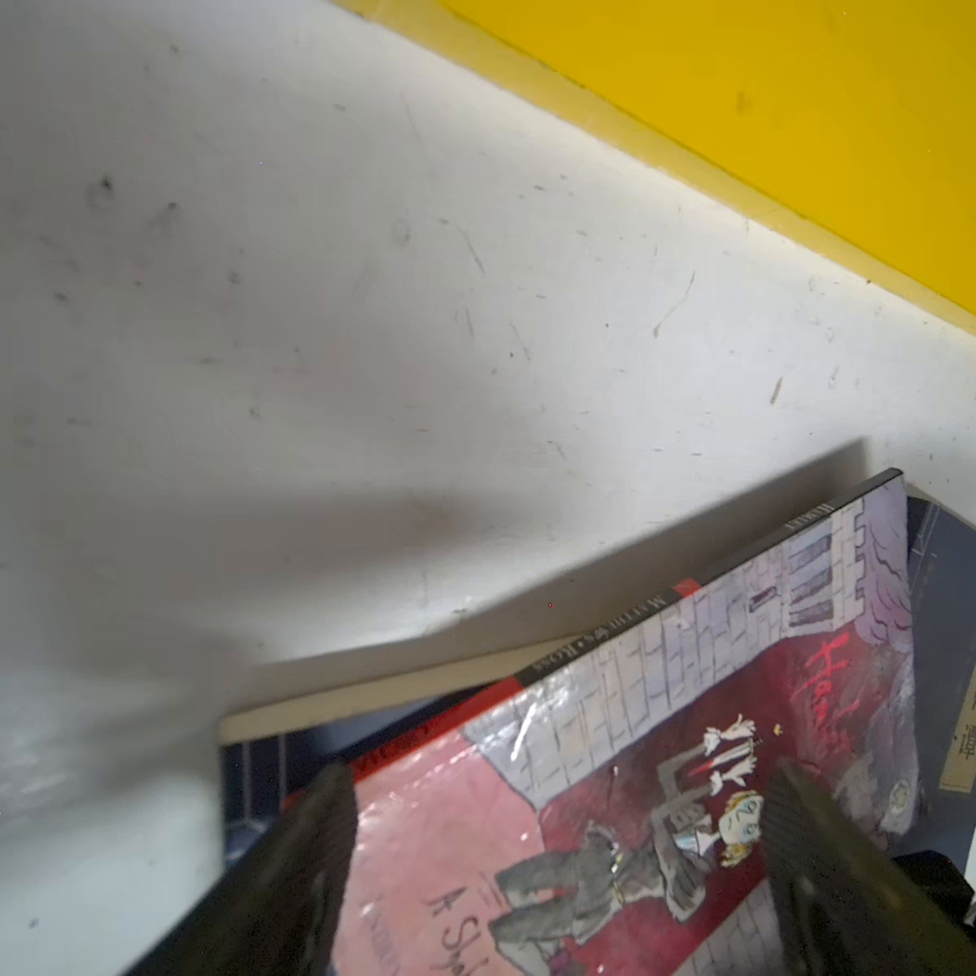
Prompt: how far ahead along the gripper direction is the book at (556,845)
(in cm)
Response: 1.6 centimeters.

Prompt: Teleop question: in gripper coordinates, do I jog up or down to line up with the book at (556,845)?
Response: Down.

